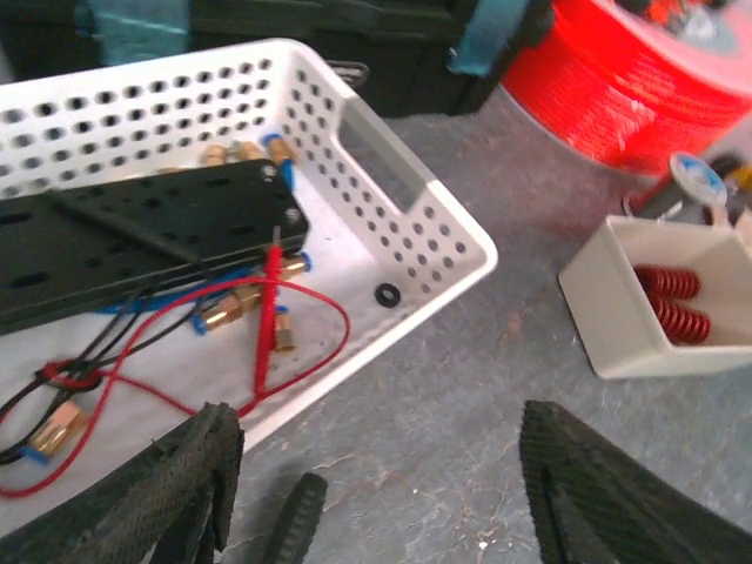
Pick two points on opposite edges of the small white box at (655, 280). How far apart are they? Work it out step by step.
Actual size ≈ 12.3 cm
Endpoints: (655, 222), (655, 375)
Size in the image = 375 − 222 = 153 px
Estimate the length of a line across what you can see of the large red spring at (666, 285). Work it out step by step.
Actual size ≈ 2.6 cm
Endpoints: (666, 296), (668, 268)
Size in the image = √((668 − 666)² + (296 − 268)²) = 28 px
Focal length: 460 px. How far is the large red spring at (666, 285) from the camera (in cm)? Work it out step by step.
Distance from the camera = focal length × actual size ÷ size in the image = 460 × 2.6 ÷ 28 = 42.7 cm
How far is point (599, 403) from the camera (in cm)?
34.0
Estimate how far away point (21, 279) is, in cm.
23.3
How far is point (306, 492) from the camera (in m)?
0.23
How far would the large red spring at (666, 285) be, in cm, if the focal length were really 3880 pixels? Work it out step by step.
Distance from the camera = focal length × actual size ÷ size in the image = 3880 × 2.6 ÷ 28 = 360.3 cm
